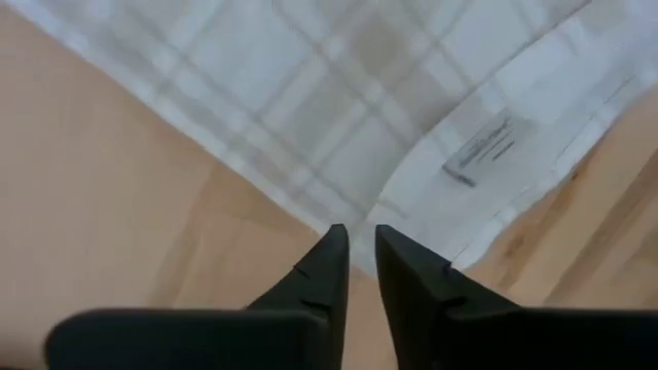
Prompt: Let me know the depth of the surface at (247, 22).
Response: 133 mm

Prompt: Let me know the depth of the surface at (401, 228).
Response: 187 mm

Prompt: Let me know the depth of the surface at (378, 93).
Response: 155 mm

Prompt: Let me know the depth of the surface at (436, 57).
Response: 154 mm

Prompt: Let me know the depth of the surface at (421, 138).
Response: 168 mm

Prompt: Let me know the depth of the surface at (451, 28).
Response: 150 mm

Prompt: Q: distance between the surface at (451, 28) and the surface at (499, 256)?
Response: 141 mm

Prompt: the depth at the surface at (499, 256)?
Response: 211 mm

